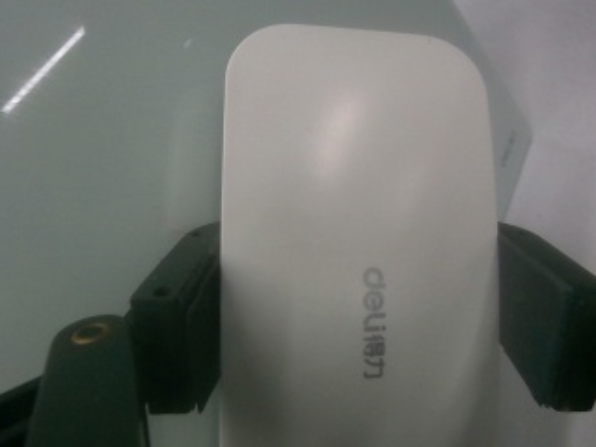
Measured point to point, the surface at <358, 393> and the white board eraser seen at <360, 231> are 3.2 cm apart.
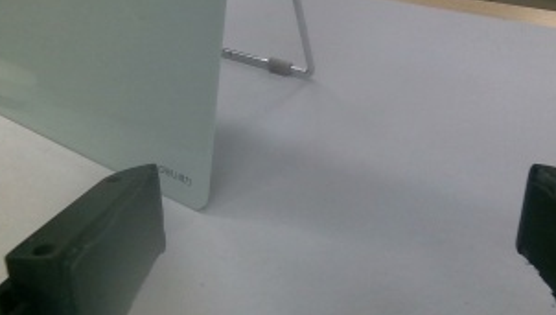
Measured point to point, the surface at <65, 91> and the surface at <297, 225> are 15.5 cm apart.
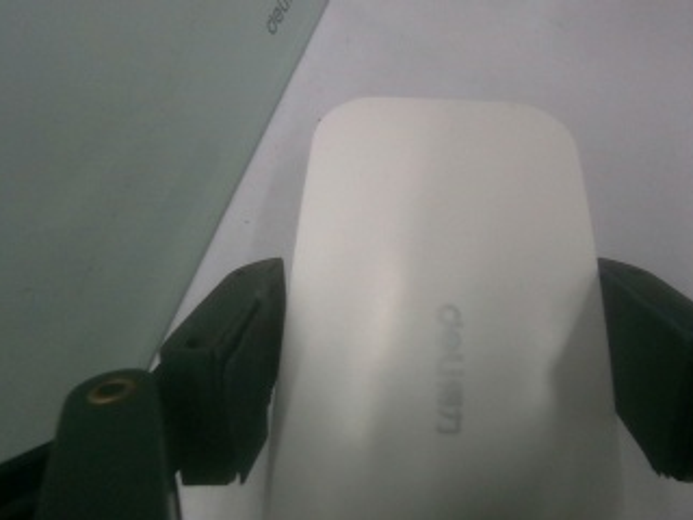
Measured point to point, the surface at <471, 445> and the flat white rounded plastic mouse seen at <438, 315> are 2.3 cm apart.
